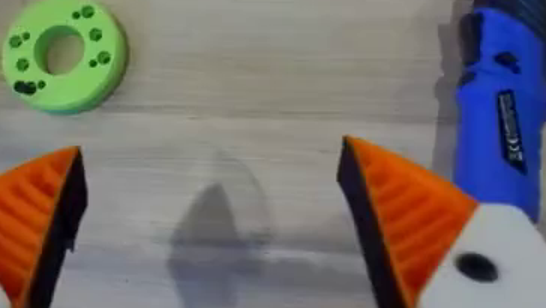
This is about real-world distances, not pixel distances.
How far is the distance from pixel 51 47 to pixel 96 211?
12.8 centimetres

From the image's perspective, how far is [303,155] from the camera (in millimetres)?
387

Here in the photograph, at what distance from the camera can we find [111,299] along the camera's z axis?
1.226ft

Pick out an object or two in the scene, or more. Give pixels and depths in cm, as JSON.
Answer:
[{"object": "single blue screwdriver", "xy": [506, 71], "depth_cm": 35.4}]

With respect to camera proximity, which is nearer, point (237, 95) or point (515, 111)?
point (515, 111)

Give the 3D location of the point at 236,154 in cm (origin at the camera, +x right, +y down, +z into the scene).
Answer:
(-2.6, 0.0, 38.7)

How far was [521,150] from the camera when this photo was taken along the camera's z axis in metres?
0.343

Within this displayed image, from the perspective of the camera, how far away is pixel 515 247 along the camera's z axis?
136mm

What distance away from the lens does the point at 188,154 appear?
1.270 ft

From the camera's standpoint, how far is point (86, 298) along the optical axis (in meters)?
0.374

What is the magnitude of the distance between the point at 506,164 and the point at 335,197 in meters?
0.105

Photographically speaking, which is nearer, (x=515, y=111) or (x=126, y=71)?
(x=515, y=111)

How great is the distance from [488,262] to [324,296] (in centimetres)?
25.4

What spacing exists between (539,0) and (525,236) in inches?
10.89

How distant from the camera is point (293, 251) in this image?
1.241 ft

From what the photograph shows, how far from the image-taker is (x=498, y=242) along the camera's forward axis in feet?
0.448

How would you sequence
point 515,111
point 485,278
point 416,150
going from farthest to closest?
point 416,150, point 515,111, point 485,278

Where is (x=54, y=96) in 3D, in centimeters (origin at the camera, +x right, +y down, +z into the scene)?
(-15.5, -4.0, 37.2)
